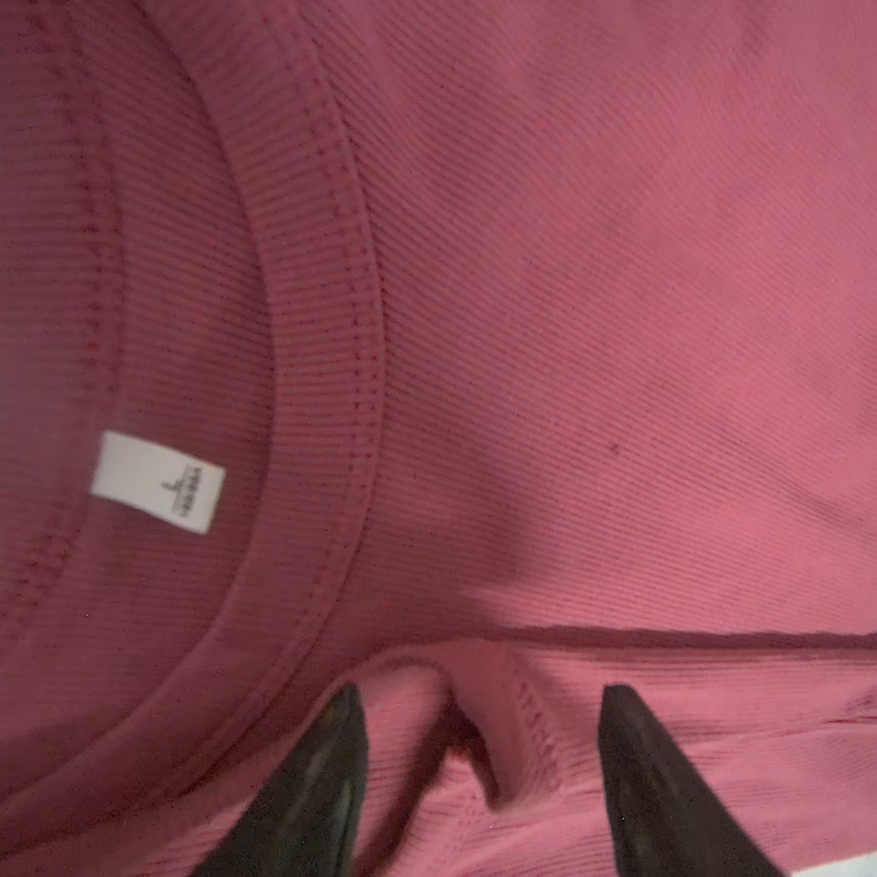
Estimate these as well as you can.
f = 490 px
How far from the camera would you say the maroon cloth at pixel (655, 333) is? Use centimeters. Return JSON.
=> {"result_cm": 11.1}
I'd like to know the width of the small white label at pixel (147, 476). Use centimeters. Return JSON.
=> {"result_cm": 1.1}
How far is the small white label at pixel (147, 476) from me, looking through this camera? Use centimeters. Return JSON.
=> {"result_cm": 8.7}
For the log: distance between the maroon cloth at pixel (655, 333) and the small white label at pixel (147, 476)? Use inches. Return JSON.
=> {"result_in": 4.1}
